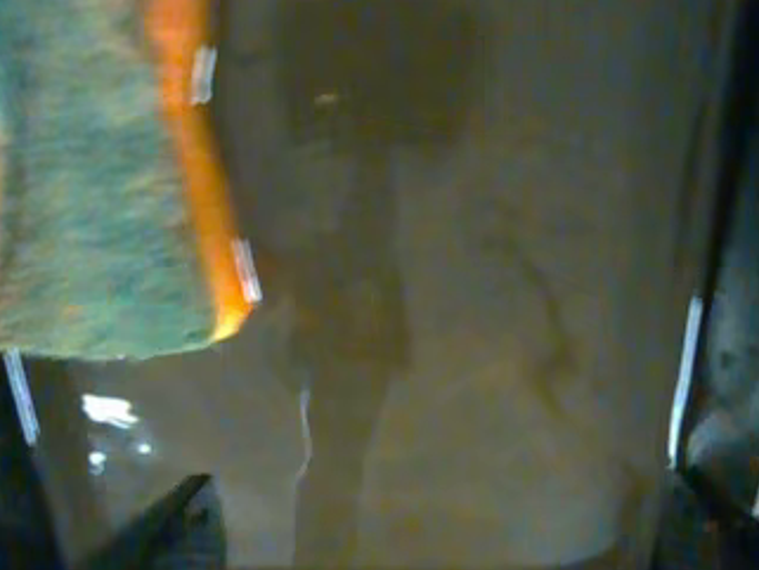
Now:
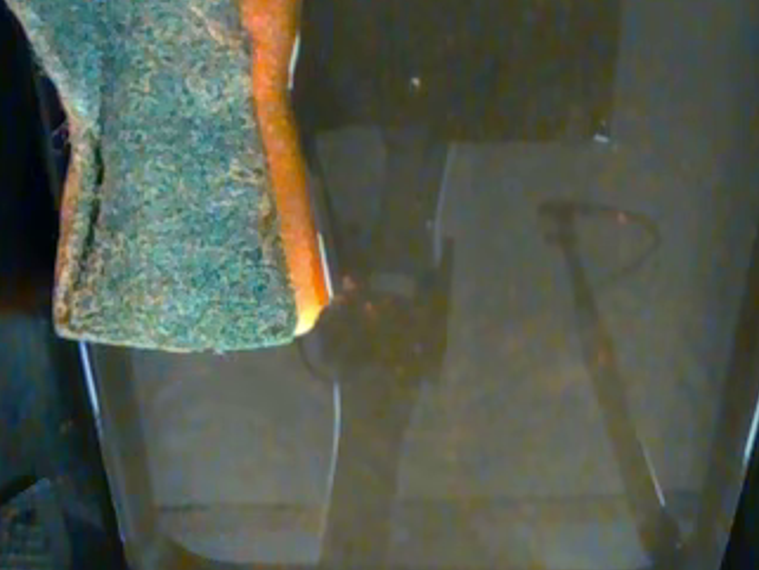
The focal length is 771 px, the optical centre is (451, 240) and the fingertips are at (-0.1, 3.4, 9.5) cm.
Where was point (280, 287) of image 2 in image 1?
[199, 292]
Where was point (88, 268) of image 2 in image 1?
[7, 279]
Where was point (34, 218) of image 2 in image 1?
out of view
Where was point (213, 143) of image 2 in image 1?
[125, 153]
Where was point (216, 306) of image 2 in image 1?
[135, 313]
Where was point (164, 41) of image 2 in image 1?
[71, 55]
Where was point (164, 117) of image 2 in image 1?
[75, 129]
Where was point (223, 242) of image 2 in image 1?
[140, 249]
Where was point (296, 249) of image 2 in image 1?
[214, 255]
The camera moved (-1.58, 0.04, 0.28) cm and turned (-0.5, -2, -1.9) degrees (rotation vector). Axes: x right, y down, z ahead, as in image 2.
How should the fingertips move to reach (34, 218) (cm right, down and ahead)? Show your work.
In image 1: out of view, so can't triangulate
Depth ≈ 17.1 cm
Right of the camera = (x − centre x) × depth ÷ focal length = (34 − 451) × 17.1 ÷ 771 = -9.2 cm
Down from the camera = (y − centre y) × depth ÷ focal length = (218 − 240) × 17.1 ÷ 771 = -0.5 cm
Offset = (right, down, depth) − fingertips = (-9.2, -0.5, 17.1) − (-0.1, 3.4, 9.5) = (-9.1, -3.9, 7.6) cm
Between the fingers? no
